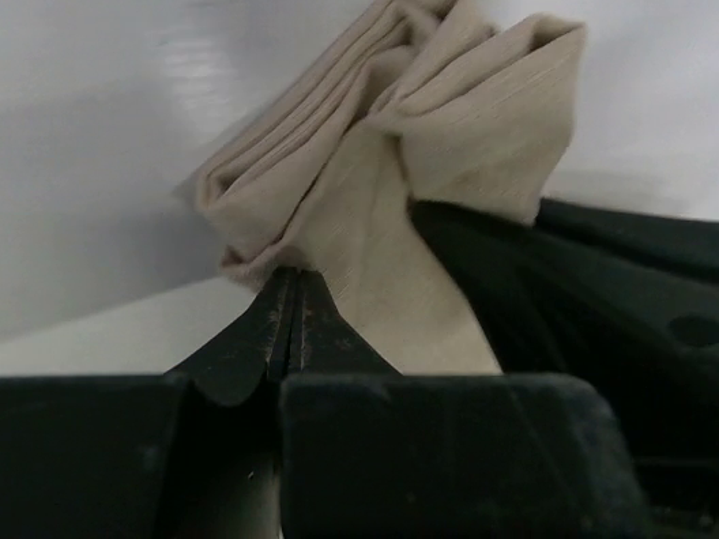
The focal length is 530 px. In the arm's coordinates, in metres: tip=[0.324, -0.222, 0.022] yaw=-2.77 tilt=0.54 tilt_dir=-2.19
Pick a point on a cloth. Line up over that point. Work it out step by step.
Cloth: at (426, 104)
Where the gripper would land: (282, 255)
Error right in the picture ≈ 0.032 m
Error up in the picture ≈ 0.047 m
Picture right, in the arm's axes = (cos(yaw), sin(yaw)) = (cos(-2.77), sin(-2.77)) = (-0.932, -0.363)
Picture up, in the arm's axes = (-sin(yaw), cos(yaw)) = (0.363, -0.932)
Move = error right × picture right + error up × picture up = 0.032 × (-0.932, -0.363) + 0.047 × (0.363, -0.932) = (-0.013, -0.055) m
Goal = tip + move = (0.324, -0.222) + (-0.013, -0.055) = (0.311, -0.277) m
Length of the move = √((-0.013)² + (-0.055)²) = 0.057 m
Lined up to begin with (within 0.02 m)? 0.057 ≥ 0.02, so no
